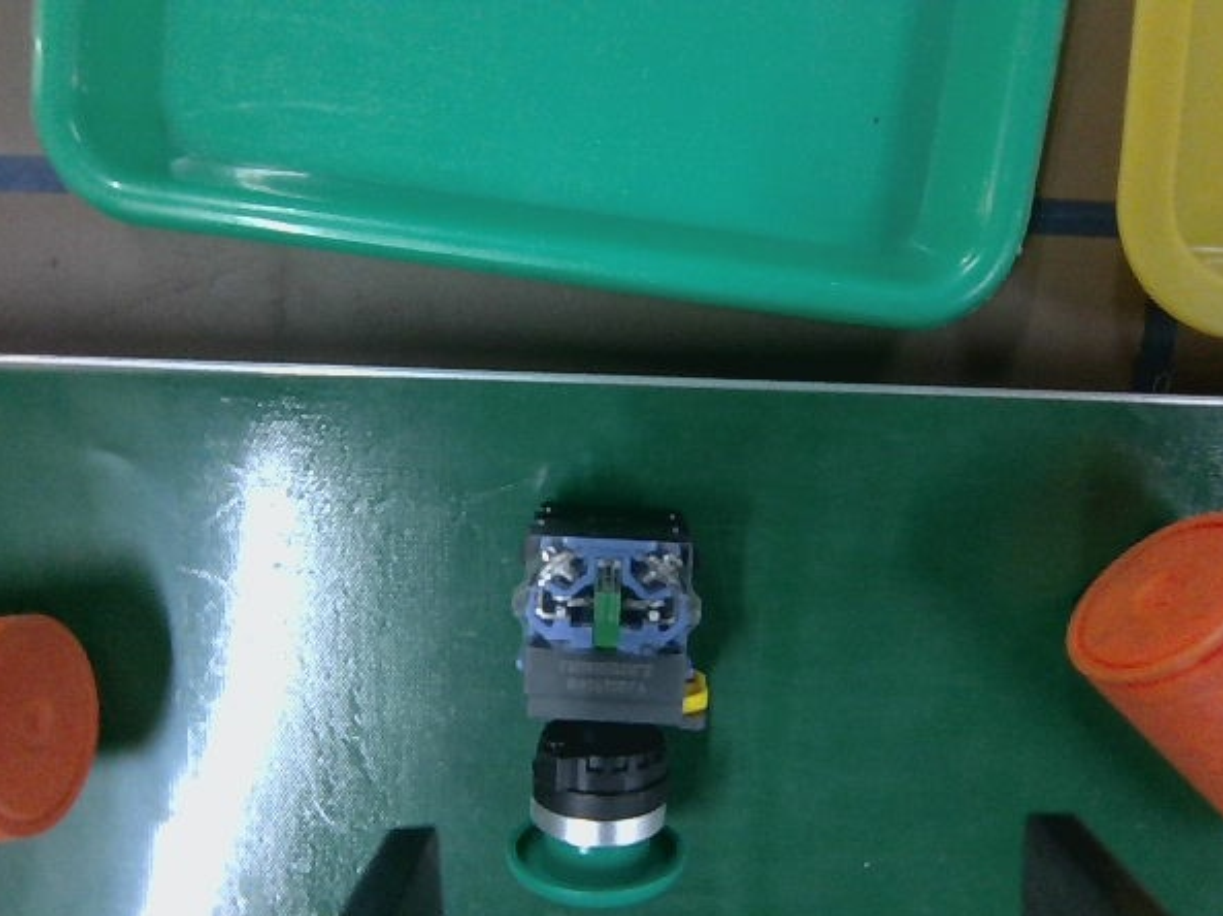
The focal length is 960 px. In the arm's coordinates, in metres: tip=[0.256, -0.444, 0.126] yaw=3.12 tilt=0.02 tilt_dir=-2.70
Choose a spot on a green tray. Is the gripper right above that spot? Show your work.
Green tray: at (788, 155)
Going straight down, the gripper lands at: (703, 724)
Error right in the image ≈ 0.029 m
Error up in the image ≈ 0.139 m
Image right, in the arm's axes = (cos(yaw), sin(yaw)) = (cos(3.12), sin(3.12)) = (-1.000, 0.022)
Image up, in the arm's axes = (-sin(yaw), cos(yaw)) = (-0.022, -1.000)
Move = error right × image right + error up × image up = 0.029 × (-1.000, 0.022) + 0.139 × (-0.022, -1.000) = (-0.032, -0.138) m
Goal = tip + move = (0.256, -0.444) + (-0.032, -0.138) = (0.224, -0.582) m
Length of the move = √((-0.032)² + (-0.138)²) = 0.142 m
Lined up (within 0.02 m)? 0.142 ≥ 0.02, so no
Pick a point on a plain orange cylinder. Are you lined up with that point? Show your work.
Plain orange cylinder: at (42, 679)
Going straight down, the gripper lands at: (703, 724)
Error right in the image ≈ -0.139 m
Error up in the image ≈ 0.018 m
Image right, in the arm's axes = (cos(yaw), sin(yaw)) = (cos(3.12), sin(3.12)) = (-1.000, 0.022)
Image up, in the arm's axes = (-sin(yaw), cos(yaw)) = (-0.022, -1.000)
Move = error right × image right + error up × image up = -0.139 × (-1.000, 0.022) + 0.018 × (-0.022, -1.000) = (0.139, -0.021) m
Goal = tip + move = (0.256, -0.444) + (0.139, -0.021) = (0.395, -0.465) m
Length of the move = √(0.139² + (-0.021)²) = 0.141 m
Lined up (within 0.02 m)? 0.141 ≥ 0.02, so no
